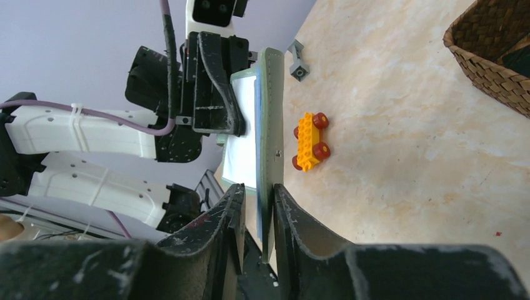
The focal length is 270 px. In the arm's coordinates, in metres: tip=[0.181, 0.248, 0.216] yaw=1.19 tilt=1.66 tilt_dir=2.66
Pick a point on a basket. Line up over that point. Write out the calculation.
Basket: pixel (488, 31)
Where the gripper would land: (435, 285)
Gap right in the image ≈ 0.165 m
Gap up in the image ≈ 0.174 m
Image right, in the arm's axes = (cos(yaw), sin(yaw)) = (cos(1.19), sin(1.19)) = (0.372, 0.928)
Image up, in the arm's axes = (-sin(yaw), cos(yaw)) = (-0.928, 0.372)
Move = gap right · image right + gap up · image up = 0.165 · (0.372, 0.928) + 0.174 · (-0.928, 0.372) = (-0.100, 0.218) m
New position = tip + move = (0.181, 0.248) + (-0.100, 0.218) = (0.081, 0.466) m
Length of the move = √((-0.100)² + 0.218²) = 0.240 m
Lined up before moving (within 0.02 m)? 0.240 ≥ 0.02, so no
